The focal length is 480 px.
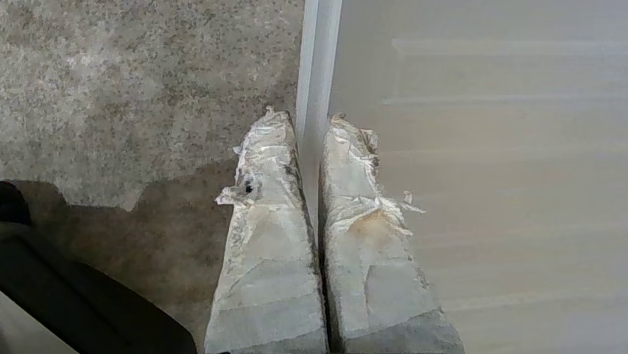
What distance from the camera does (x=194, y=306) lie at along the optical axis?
571mm

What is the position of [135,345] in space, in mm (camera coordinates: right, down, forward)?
(-142, 133, 366)

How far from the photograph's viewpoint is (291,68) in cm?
52.9

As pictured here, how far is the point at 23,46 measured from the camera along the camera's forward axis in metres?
0.502

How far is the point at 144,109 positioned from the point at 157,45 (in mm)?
74

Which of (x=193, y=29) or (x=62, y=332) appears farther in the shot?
(x=193, y=29)

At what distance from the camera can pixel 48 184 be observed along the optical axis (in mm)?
530

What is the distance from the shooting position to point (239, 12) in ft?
1.682

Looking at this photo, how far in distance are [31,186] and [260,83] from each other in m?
0.298

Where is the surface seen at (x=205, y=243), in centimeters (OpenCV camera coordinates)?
(-13.0, 7.9, 55.6)

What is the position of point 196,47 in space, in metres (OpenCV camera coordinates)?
(-0.132, -0.145, 0.516)

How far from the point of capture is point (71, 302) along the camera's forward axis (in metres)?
0.338

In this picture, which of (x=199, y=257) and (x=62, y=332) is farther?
(x=199, y=257)

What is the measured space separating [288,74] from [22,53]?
306 mm

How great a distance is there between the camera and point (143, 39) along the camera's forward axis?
51.0cm

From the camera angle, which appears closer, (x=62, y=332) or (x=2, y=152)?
(x=62, y=332)

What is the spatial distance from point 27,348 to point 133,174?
0.262 metres

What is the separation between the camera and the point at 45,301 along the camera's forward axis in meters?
0.315

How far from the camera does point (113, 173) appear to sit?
0.532 meters

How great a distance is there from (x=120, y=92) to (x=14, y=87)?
0.125 metres

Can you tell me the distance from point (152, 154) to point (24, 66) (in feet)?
0.584
